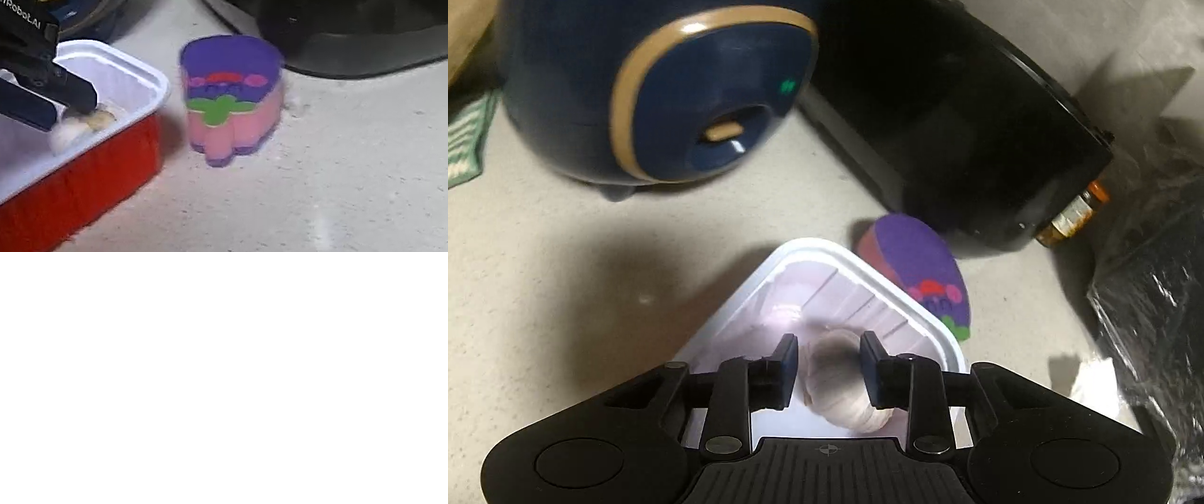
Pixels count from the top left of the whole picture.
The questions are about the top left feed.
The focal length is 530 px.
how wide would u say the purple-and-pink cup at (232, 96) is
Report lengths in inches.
2.5 inches
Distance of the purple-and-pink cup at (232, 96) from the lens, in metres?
0.311 metres
